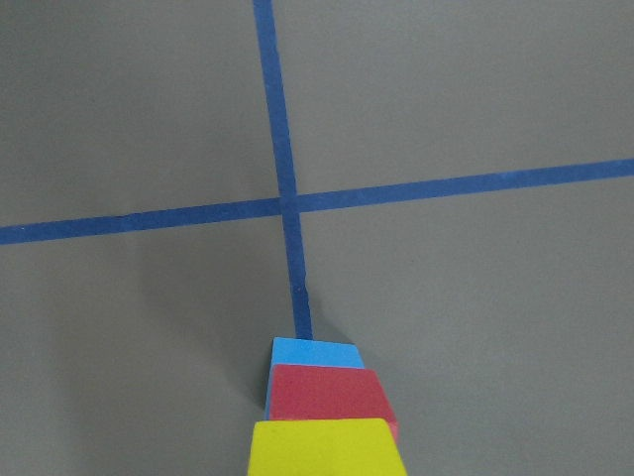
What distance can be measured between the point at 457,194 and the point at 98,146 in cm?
20.4

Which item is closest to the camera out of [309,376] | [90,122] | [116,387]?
[309,376]

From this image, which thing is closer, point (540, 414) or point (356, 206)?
point (356, 206)

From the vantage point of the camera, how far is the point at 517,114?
0.863ft

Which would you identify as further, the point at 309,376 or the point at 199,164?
the point at 199,164

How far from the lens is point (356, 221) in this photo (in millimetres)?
267

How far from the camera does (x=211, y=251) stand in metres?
0.265

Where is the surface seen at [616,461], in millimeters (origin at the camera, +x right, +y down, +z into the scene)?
(195, 145, 298)

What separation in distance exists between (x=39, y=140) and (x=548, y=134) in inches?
11.28

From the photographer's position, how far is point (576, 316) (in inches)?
11.09

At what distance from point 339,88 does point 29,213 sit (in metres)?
0.187

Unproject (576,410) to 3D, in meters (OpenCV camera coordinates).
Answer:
(0.164, 0.108, 0.291)

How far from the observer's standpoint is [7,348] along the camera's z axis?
0.267m

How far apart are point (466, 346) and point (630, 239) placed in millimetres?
118

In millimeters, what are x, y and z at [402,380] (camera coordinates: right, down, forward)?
(53, 86, 282)

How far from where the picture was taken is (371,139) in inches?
10.26

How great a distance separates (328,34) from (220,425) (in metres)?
0.237

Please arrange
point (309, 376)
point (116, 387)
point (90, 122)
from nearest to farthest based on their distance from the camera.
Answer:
point (309, 376) → point (90, 122) → point (116, 387)

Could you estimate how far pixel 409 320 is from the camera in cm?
27.7

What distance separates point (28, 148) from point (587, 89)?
1.039 feet

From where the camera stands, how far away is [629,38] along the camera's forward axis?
26.0 centimetres

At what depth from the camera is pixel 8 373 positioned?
0.269 meters

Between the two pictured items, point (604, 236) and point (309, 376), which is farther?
point (604, 236)
